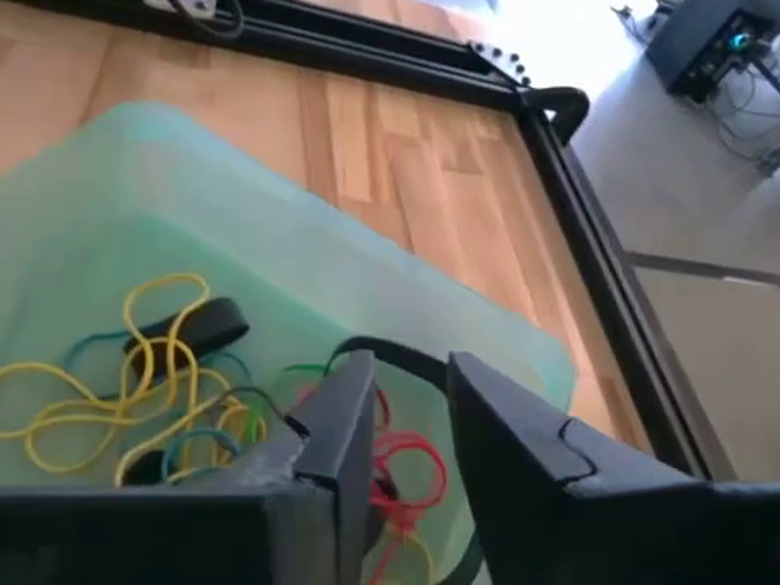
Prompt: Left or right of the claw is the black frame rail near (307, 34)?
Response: left

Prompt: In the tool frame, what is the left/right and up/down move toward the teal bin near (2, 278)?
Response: 19.0 cm left, 2.8 cm down

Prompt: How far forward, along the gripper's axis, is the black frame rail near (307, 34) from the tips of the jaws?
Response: 39.1 cm

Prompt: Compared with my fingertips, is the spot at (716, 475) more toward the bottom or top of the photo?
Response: bottom

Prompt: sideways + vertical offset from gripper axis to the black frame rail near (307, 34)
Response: 6.5 cm left, 10.0 cm up

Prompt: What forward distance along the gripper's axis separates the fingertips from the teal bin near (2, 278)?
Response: 14.3 cm

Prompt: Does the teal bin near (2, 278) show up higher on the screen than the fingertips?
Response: yes

